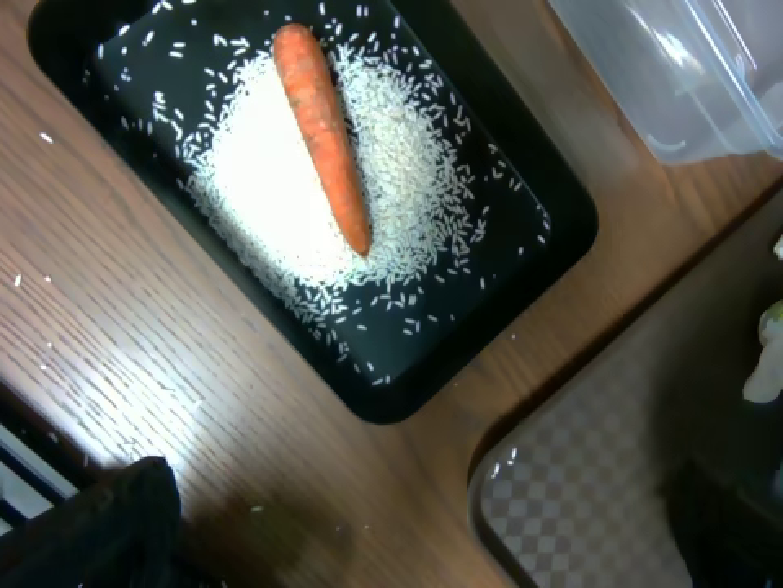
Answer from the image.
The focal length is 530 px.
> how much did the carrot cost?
Can't tell from a photo.
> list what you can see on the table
A black tray with white rice and a carrot, a clear plastic container, a grey-brown checkered tray with a pale item at its right side, and some stray grains on the wood.
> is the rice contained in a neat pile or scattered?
It's heaped in the middle with loose grains scattered around the edges.
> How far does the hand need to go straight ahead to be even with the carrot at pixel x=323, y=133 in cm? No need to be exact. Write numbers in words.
Twenty-three centimetres
